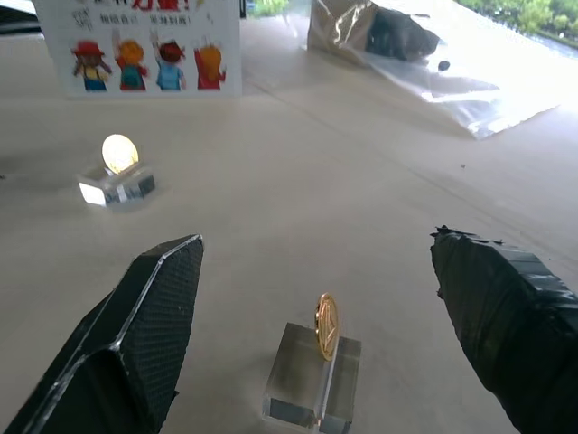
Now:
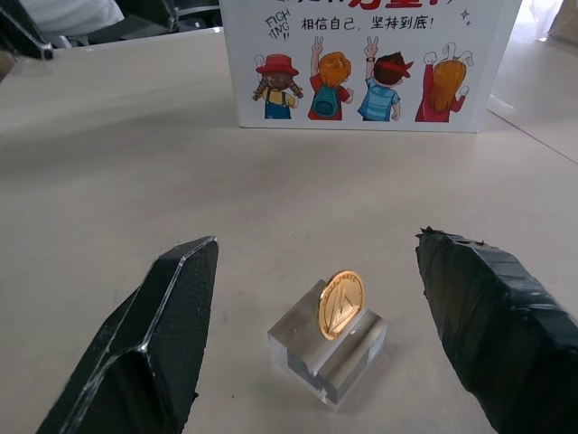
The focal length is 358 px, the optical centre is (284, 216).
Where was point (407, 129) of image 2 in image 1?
[194, 96]
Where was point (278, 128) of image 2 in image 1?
[98, 99]
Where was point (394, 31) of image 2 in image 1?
[166, 26]
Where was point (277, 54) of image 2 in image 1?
[86, 40]
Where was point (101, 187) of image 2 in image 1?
out of view
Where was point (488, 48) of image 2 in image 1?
[228, 38]
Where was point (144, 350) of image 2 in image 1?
on the gripper
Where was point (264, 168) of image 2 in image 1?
[84, 124]
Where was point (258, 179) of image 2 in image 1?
[80, 130]
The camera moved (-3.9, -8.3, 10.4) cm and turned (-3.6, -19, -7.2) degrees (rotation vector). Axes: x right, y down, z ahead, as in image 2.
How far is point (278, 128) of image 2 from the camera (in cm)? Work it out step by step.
Match in image 1: (98, 99)
Lens distortion: small
With the camera's turn undone = (98, 99) rotated by (3.6, 19, 7.2) degrees = (244, 73)
Disparity in y = 73 − 128 = -55 px
Pixels from centre = 73 − 216 = -143 px
Depth = (focal length × move down − pixels from centre × move ahead) / disparity = (358 × (-8.3) − (-143) × 10.4) / (-55) = (-2971.4 − (-1487.2)) / (-55) = -1484.2 / (-55) = 27.0 cm
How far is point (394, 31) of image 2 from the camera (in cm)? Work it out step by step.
Match in image 1: (166, 26)
Lens distortion: small
With the camera's turn undone = (166, 26) rotated by (3.6, 19, 7.2) degrees = (312, -1)
Disparity in x = 312 − 394 = -82 px
Pixels from centre = 312 − 284 = 28 px
Depth = (focal length × move right − pixels from centre × move ahead) / disparity = (358 × (-3.9) − 28 × 10.4) / (-82) = (-1396.2 − 291.2) / (-82) = -1687.4 / (-82) = 20.6 cm
